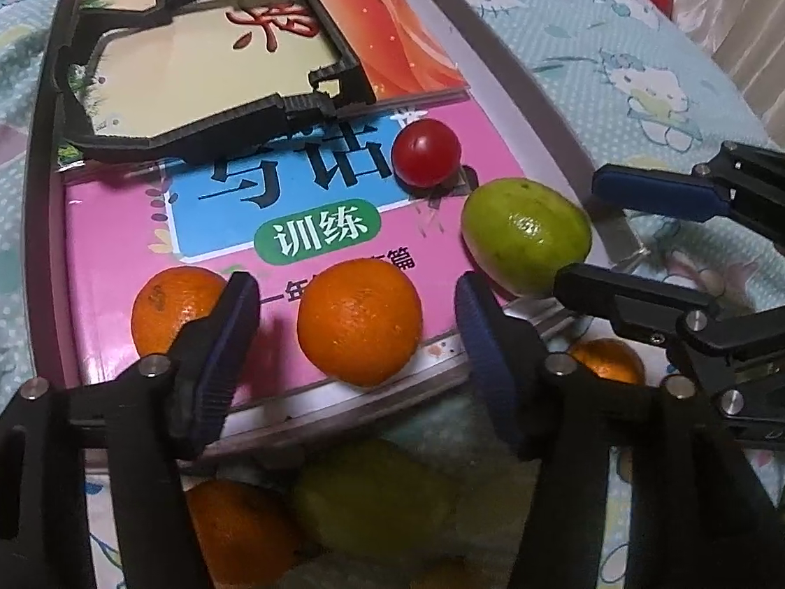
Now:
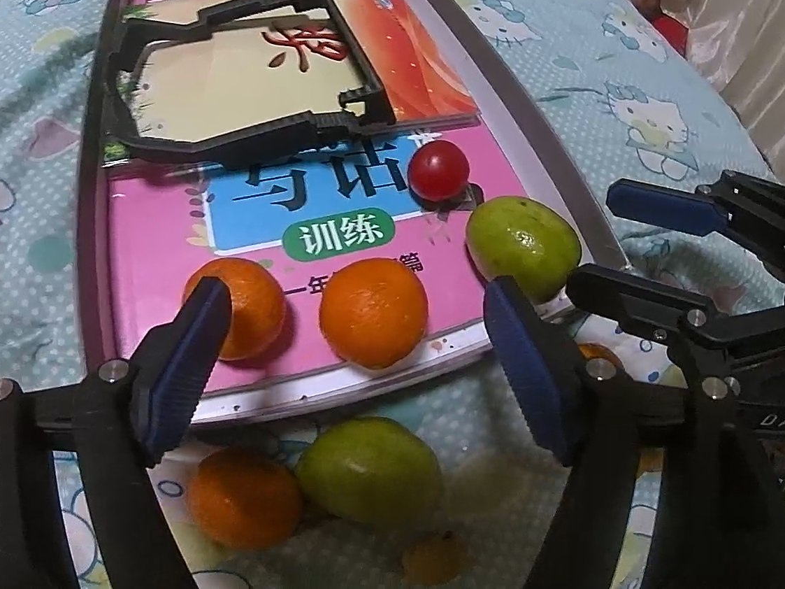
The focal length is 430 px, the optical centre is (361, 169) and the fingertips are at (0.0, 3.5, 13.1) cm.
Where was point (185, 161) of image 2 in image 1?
[145, 159]
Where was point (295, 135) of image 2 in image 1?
[262, 122]
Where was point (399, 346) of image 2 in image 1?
[392, 358]
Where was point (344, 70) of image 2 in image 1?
[316, 47]
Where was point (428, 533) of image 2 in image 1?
[438, 559]
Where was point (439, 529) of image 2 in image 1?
[449, 554]
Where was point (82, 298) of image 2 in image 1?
[33, 319]
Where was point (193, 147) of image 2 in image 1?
[150, 142]
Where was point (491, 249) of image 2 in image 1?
[492, 240]
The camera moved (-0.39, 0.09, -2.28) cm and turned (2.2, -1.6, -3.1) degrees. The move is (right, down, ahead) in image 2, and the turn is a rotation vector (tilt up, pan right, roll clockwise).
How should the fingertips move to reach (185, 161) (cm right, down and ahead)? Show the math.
Same point in image 1: (145, 159)
Lens distortion: too large to triangulate
Estimated depth ~ 18.3 cm
Right of the camera ~ -7.9 cm
Down from the camera ~ -0.3 cm
From the fingertips = (right, down, depth) - fingertips = (-7.9, -0.3, 18.3) - (0.0, 3.5, 13.1) = (-7.9, -3.8, 5.2) cm
Between the fingers? no
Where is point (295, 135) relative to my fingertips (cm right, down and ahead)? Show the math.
Same point in image 1: (262, 122)
Lens distortion: small
Without the rotation = (262, 122) rotated by (-2.2, 1.6, 3.1) degrees = (277, 134)
Shift in x = 277 - 295 = -18 px
Pixels from centre = 277 - 361 = -84 px
Depth = (focal length * move right - pixels from centre * move ahead) / shift = (430 * (-0.39) - (-84) * (-2.28)) / (-18) = (-167.7 - 191.52) / (-18) = -359.22 / (-18) = 20.0 cm
Right of the camera = (x - centre x) * depth / focal length = (295 - 361) * 20.0 / 430 = -3.1 cm
Down from the camera = (y - centre y) * depth / focal length = (135 - 169) * 20.0 / 430 = -1.6 cm
From the fingertips = (right, down, depth) - fingertips = (-3.1, -1.6, 20.0) - (0.0, 3.5, 13.1) = (-3.1, -5.1, 6.9) cm
Between the fingers? no
